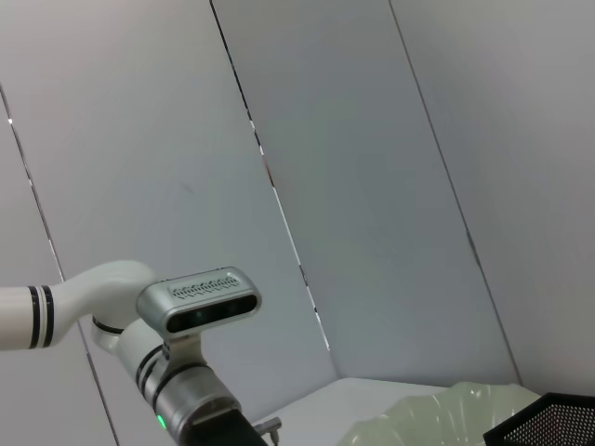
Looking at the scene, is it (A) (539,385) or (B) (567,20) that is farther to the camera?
(A) (539,385)

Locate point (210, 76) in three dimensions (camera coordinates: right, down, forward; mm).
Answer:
(-172, -273, 1043)

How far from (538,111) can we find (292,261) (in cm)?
55.1

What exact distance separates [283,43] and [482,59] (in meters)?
0.39

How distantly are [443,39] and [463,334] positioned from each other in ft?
1.30

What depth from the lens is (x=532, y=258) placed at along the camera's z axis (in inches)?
26.62

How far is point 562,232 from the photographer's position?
637 millimetres

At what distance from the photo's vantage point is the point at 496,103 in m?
0.66

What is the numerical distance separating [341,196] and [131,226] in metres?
0.35

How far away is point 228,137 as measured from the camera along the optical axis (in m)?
1.04

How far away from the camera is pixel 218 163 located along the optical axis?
3.336 feet

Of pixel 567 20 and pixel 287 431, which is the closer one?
pixel 567 20

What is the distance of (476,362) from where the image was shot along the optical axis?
2.572 ft

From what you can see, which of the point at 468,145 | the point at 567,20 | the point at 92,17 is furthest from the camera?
the point at 92,17

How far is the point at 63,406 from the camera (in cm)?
84.0

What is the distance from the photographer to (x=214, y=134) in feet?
3.36

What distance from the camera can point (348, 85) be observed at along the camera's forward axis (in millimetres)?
846

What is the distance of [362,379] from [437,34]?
593 mm

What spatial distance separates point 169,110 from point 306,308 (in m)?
0.43

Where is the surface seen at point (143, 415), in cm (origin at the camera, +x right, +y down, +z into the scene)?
(-25.1, 30.1, 89.0)

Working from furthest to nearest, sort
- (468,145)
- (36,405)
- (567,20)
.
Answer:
(36,405) → (468,145) → (567,20)

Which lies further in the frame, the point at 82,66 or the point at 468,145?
the point at 82,66

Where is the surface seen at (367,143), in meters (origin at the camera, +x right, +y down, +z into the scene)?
(0.096, -0.121, 0.844)
